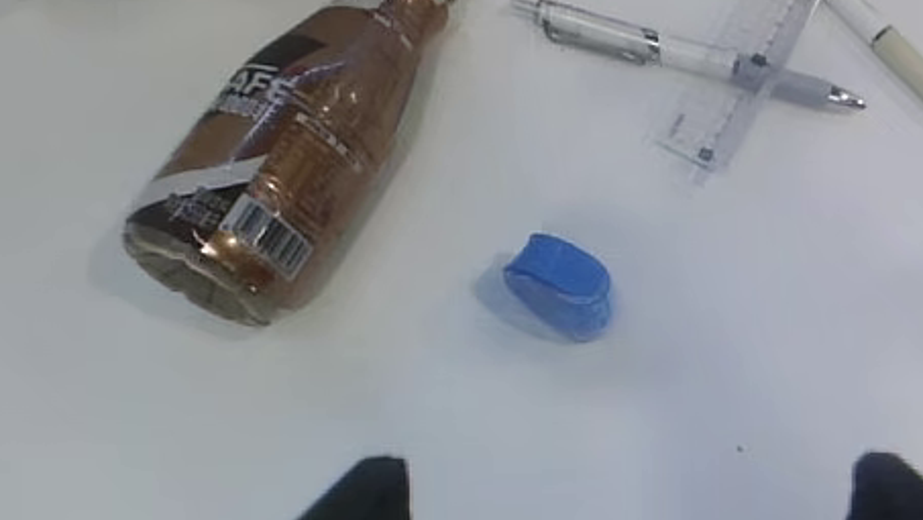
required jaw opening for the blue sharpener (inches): 1.5
